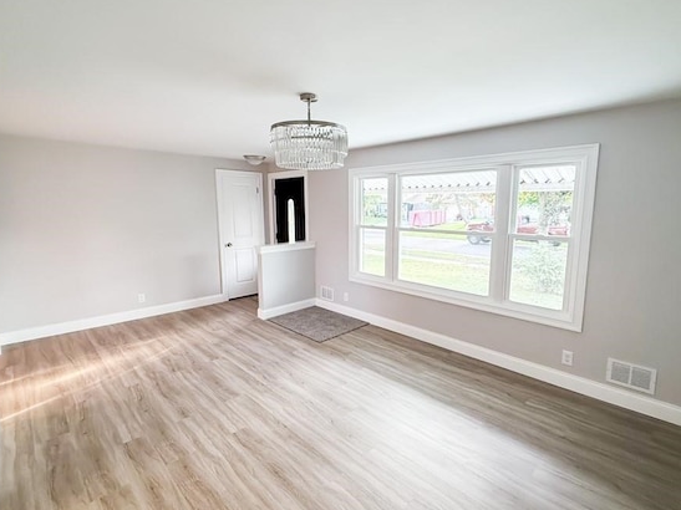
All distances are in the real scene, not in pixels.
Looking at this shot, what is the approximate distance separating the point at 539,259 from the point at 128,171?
4932mm

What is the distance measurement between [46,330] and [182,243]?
70.0 inches

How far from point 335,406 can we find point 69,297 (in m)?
3.68

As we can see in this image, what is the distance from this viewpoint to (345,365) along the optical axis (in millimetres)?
3253

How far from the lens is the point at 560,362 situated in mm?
2700

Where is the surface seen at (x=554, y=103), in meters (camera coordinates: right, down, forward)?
(1.55, -1.09, 2.23)

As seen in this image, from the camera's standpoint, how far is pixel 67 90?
220cm

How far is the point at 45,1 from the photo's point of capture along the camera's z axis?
1.25 m

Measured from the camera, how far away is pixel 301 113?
8.74 feet

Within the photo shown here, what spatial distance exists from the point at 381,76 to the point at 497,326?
2.49 metres

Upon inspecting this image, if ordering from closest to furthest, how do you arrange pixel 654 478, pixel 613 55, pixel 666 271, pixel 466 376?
pixel 613 55
pixel 654 478
pixel 666 271
pixel 466 376

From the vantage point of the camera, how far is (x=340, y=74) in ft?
6.04

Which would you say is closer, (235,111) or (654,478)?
(654,478)

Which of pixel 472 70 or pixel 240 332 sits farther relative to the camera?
pixel 240 332

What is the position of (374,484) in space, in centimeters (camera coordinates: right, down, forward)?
(20, 131, 186)

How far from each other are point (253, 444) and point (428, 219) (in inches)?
107

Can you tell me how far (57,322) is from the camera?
416 centimetres

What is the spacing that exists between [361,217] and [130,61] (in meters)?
3.03

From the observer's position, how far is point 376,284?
4223 millimetres

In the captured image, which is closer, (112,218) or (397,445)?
(397,445)

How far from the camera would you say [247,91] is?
215 cm

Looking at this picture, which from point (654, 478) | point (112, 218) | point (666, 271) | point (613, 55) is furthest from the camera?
point (112, 218)

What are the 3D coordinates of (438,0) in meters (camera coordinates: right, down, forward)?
(0.36, -0.92, 1.15)
